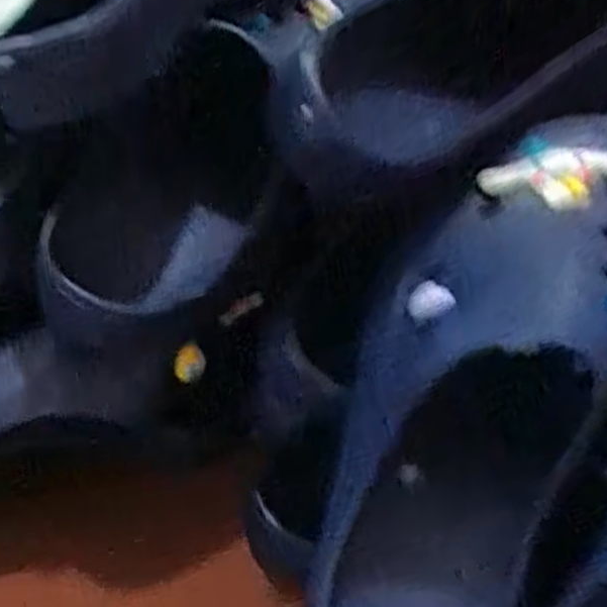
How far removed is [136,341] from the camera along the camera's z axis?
41.5cm

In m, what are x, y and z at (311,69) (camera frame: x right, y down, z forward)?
(-0.002, -0.110, 0.405)

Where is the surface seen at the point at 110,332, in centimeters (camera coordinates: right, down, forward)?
(-10.5, 1.6, 40.3)

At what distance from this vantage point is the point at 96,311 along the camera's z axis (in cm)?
39.3

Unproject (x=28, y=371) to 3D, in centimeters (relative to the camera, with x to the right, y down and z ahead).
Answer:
(-15.7, 3.7, 41.4)

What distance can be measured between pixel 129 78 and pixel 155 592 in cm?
32.5

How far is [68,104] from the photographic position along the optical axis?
1.293ft

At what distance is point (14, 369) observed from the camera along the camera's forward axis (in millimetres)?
415

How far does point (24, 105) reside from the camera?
38.4cm

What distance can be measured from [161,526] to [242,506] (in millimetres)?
56

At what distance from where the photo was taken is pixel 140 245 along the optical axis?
49.8 centimetres

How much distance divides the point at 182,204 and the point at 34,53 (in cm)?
15.7

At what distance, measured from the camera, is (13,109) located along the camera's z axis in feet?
1.260

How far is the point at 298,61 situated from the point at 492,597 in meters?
0.266

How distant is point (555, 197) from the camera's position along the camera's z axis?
1.343 feet

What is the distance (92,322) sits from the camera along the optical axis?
396 mm
